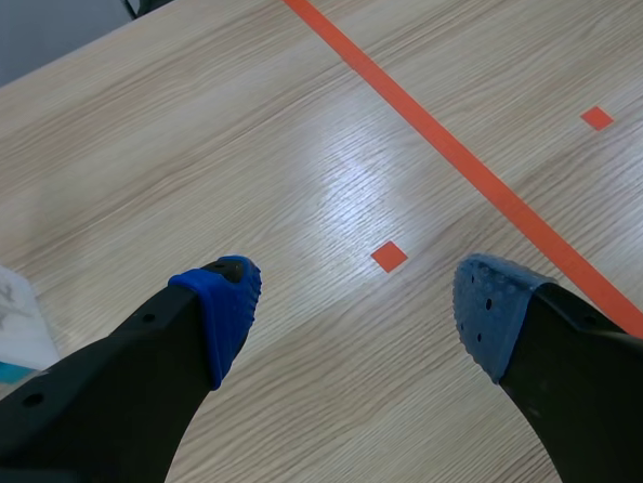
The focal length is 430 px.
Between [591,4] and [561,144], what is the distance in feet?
0.530

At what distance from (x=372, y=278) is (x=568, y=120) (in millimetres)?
209

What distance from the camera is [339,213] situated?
1.091ft

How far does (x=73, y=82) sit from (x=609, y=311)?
0.508m

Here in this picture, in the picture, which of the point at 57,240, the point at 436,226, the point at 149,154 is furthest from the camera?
the point at 149,154

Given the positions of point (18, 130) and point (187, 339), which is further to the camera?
point (18, 130)

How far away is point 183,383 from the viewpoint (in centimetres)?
10.0

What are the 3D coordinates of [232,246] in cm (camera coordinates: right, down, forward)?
(-6.9, 0.4, 33.1)

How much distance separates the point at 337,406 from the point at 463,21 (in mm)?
361

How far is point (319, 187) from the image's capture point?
34.4 centimetres

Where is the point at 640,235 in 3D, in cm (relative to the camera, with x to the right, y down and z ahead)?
(22.7, -0.4, 29.9)

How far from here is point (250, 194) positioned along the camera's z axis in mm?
349

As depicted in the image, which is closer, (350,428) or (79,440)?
(79,440)

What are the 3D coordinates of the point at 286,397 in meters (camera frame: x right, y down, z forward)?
(-0.023, 0.104, 0.280)

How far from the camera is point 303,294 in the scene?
0.309 meters

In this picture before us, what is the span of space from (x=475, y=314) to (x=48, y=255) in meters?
0.349

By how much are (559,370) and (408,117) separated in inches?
12.07

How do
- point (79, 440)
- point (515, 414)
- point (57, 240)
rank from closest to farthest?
point (79, 440) < point (515, 414) < point (57, 240)

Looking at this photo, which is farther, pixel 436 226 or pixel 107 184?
pixel 107 184

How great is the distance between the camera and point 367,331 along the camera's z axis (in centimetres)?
29.2

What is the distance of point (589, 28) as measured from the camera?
0.382 metres

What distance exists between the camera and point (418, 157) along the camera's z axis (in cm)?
34.6

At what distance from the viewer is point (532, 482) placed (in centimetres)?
24.5
